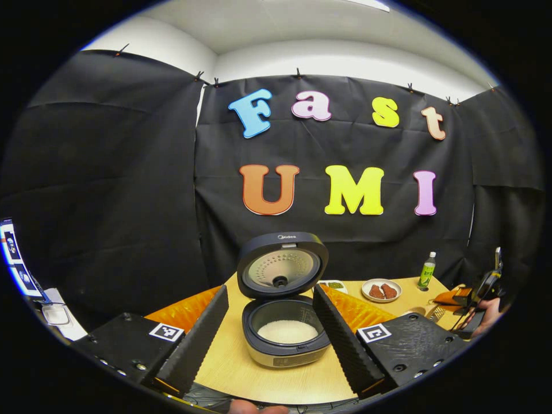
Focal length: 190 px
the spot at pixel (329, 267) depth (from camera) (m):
0.90
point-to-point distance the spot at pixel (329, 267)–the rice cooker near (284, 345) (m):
0.69
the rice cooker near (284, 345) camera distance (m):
0.27
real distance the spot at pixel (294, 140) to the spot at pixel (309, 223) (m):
0.50
